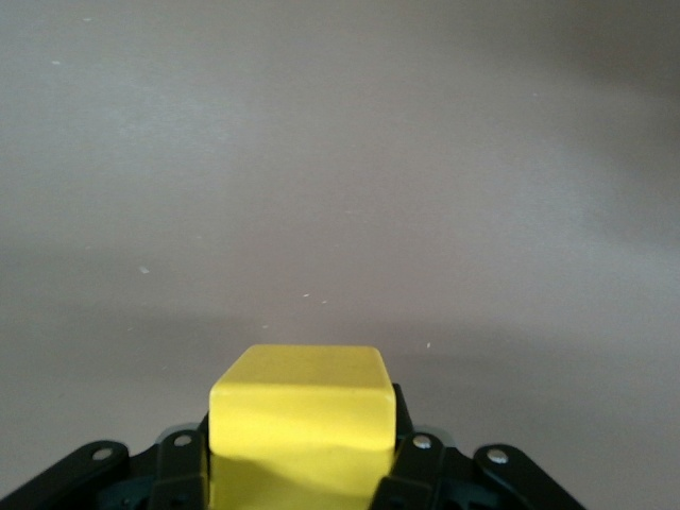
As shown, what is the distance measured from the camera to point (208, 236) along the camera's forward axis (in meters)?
0.273

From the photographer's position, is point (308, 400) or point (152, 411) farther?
point (152, 411)

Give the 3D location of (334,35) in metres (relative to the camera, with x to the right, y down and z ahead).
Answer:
(-0.006, -0.143, 0.264)

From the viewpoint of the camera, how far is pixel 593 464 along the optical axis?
0.291m

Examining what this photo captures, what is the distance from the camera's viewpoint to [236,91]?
0.266 metres

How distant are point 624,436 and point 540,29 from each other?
0.942ft

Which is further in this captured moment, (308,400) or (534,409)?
(534,409)

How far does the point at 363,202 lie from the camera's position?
0.273 metres

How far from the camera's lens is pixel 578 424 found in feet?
0.947

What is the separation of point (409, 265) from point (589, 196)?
0.130 metres

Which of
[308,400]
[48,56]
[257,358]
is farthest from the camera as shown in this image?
[48,56]

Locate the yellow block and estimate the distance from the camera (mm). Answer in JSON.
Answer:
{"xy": [302, 420], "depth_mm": 107}

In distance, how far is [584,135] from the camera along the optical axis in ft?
0.895

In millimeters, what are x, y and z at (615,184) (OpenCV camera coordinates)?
(185, -49, 276)

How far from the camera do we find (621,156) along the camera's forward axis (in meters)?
0.274

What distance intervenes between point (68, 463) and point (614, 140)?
0.331 m

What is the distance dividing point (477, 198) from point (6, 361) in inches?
13.27

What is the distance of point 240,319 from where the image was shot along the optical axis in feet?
0.910
